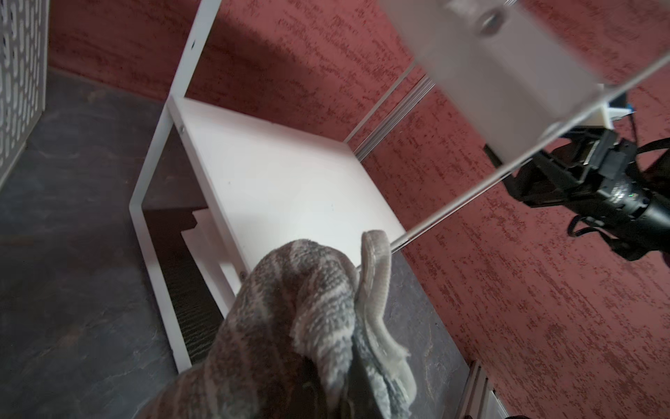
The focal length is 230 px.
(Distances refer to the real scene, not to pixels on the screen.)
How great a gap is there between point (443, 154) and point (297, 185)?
651 mm

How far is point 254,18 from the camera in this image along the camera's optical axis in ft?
1.378

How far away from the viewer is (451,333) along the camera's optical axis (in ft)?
2.388

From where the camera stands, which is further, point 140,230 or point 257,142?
point 140,230

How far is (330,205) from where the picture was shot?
0.275 m

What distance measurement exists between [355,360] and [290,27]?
546 millimetres

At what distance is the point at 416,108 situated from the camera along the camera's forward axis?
80.6cm

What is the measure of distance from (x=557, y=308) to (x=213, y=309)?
770 millimetres

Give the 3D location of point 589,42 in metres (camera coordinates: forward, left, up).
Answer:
(0.555, -0.609, 0.367)

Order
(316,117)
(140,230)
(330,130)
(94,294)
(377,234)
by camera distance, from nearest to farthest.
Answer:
1. (377,234)
2. (94,294)
3. (140,230)
4. (316,117)
5. (330,130)

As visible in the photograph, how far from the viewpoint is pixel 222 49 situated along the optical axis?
17.19 inches

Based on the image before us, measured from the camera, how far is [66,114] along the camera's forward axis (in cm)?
30.8

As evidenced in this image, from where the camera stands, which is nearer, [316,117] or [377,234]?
[377,234]

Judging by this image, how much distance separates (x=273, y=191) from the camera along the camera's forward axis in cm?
22.0

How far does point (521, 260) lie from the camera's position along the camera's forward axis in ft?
2.052

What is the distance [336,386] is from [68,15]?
52.9 centimetres

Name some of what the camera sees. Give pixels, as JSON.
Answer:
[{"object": "cloth", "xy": [289, 307]}]

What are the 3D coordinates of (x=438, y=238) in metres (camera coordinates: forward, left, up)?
(0.756, -0.341, -0.092)
